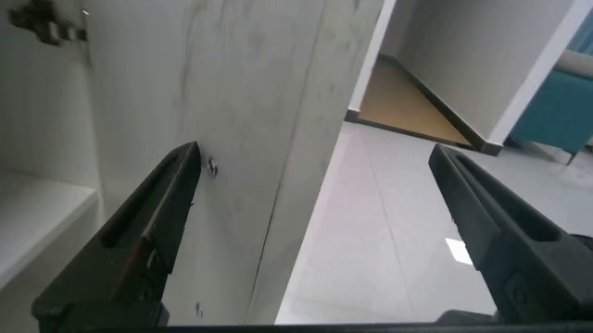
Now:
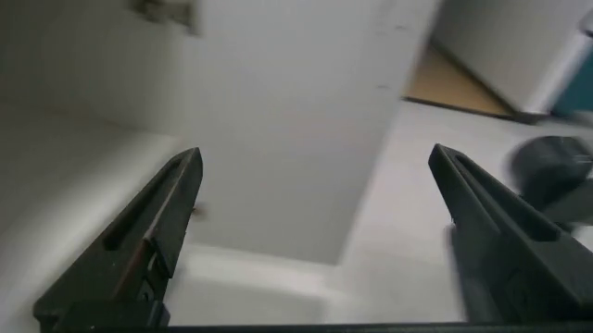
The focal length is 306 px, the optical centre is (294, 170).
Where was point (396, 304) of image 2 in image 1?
out of view
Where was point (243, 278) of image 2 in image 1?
out of view
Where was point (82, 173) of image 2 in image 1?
out of view
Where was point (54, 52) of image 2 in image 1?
out of view
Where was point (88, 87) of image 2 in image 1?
out of view
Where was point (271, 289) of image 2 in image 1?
out of view
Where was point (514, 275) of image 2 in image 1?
on the gripper
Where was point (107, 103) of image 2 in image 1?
out of view
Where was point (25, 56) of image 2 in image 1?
out of view
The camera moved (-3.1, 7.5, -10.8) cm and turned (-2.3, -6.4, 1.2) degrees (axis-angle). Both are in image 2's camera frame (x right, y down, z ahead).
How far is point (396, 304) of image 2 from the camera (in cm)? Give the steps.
Match in image 1: out of view, so can't triangulate
Depth by eye ~ 74.5 cm
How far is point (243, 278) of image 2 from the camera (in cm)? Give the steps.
Match in image 1: out of view, so can't triangulate
Depth by eye ~ 82.2 cm
